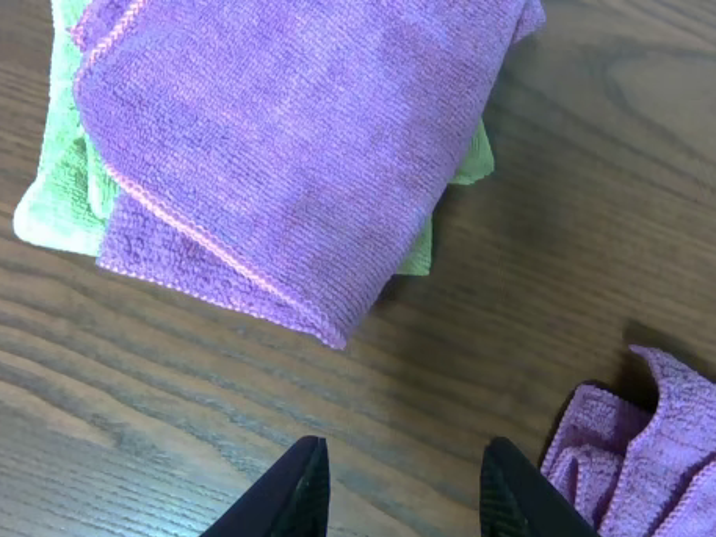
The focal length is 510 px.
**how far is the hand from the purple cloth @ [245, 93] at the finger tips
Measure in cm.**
12.8 centimetres

